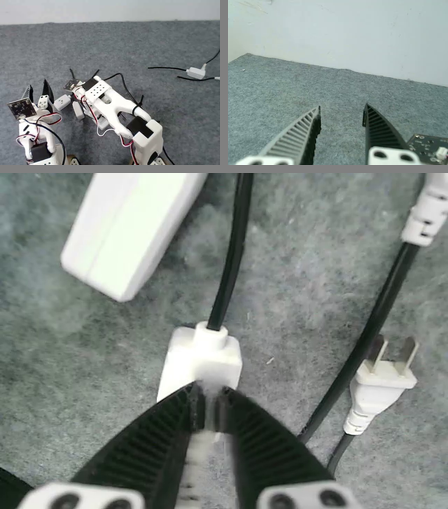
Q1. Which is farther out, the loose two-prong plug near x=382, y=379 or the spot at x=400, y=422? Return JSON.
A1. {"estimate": "spot at x=400, y=422"}

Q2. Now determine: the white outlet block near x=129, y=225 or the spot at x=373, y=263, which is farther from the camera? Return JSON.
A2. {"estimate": "spot at x=373, y=263"}

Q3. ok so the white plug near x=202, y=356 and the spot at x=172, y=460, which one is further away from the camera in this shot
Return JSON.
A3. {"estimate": "white plug near x=202, y=356"}

